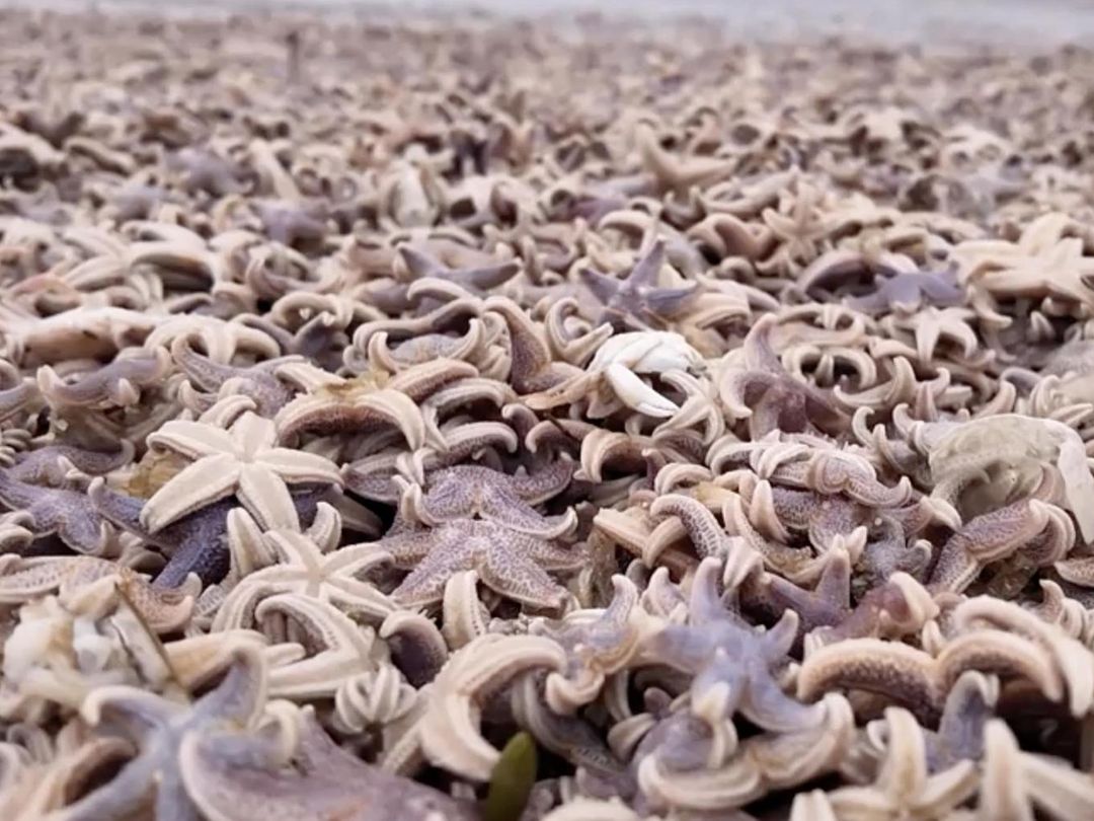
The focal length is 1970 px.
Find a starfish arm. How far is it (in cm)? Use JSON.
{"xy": [191, 490], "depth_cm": 101.9}
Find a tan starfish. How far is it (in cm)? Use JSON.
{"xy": [234, 470], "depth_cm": 102.8}
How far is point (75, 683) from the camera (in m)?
0.865
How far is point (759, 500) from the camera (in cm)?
100.9
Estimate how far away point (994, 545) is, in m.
0.988
